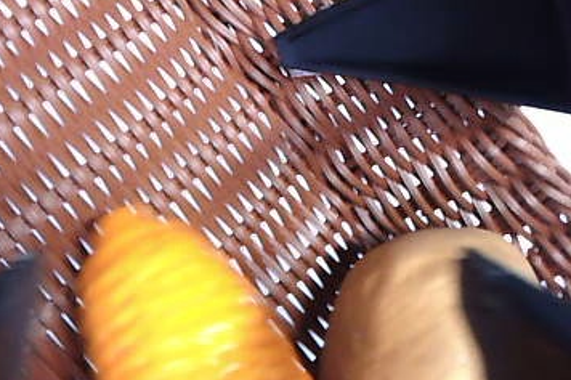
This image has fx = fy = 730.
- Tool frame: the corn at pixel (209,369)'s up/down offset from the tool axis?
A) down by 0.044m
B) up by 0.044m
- A
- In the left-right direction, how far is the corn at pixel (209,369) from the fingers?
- left by 0.010m
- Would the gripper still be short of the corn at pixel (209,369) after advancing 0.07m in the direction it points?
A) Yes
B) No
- B
